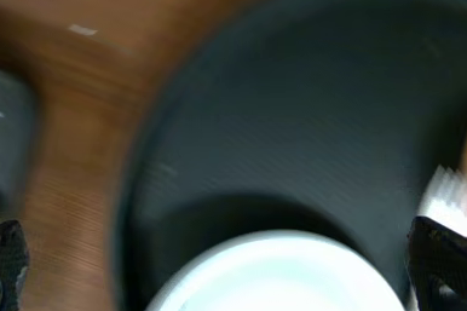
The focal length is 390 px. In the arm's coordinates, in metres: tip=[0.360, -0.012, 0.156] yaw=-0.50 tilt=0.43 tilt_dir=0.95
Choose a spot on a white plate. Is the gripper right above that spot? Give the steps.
White plate: at (276, 274)
Going straight down, the gripper lands at: (203, 144)
Offset right in the picture: about 0.050 m
Offset up in the picture: about -0.088 m
Picture right, in the arm's axes = (cos(yaw), sin(yaw)) = (cos(-0.50), sin(-0.50)) = (0.878, -0.479)
Picture up, in the arm's axes = (-sin(yaw), cos(yaw)) = (0.479, 0.878)
Move = offset right * picture right + offset up * picture up = 0.050 * (0.878, -0.479) + (-0.088) * (0.479, 0.878) = (0.002, -0.101) m
New position = tip + move = (0.360, -0.012) + (0.002, -0.101) = (0.362, -0.113) m
Length of the move = sqrt(0.002^2 + (-0.101)^2) = 0.101 m
Lined up (within 0.02 m)? 0.101 >= 0.02, so no
